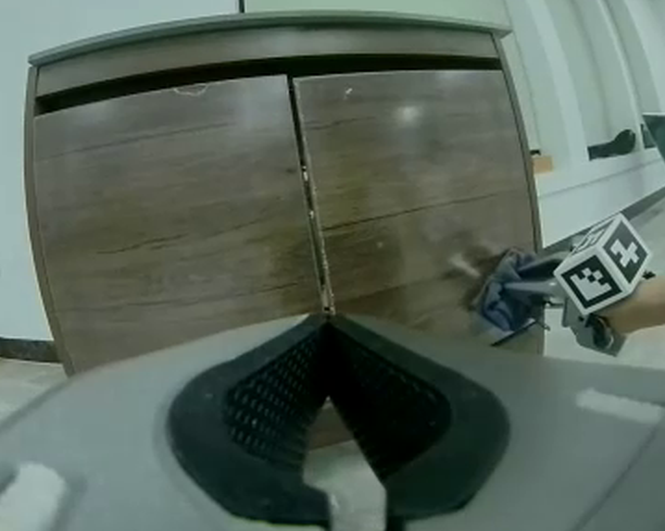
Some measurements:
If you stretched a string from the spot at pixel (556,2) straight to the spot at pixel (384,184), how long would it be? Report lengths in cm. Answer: 239.2
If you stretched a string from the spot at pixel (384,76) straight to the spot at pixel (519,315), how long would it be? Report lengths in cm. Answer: 40.5
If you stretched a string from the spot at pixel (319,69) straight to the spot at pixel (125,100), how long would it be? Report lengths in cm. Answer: 25.9
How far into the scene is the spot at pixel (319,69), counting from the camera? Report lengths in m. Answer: 0.300
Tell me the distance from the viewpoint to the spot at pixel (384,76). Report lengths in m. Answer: 0.317
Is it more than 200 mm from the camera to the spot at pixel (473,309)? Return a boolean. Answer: True
